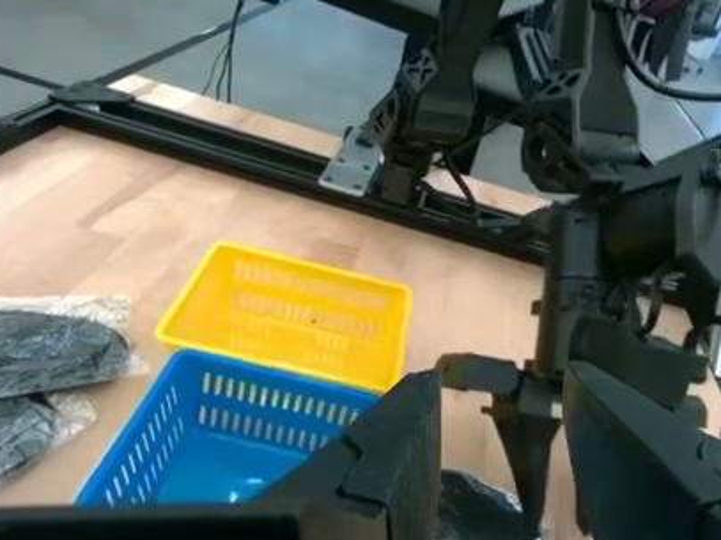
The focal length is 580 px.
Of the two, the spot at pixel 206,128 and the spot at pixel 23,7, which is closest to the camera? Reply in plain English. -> The spot at pixel 206,128 is the nearer one.
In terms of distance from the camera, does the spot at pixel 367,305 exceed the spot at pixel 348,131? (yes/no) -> no
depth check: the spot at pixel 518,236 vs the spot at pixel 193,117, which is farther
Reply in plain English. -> I'd go with the spot at pixel 193,117.
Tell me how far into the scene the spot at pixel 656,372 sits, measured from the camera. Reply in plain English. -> 287 mm, roughly.
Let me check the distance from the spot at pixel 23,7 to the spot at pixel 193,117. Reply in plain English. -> Best guess: 3319 mm.
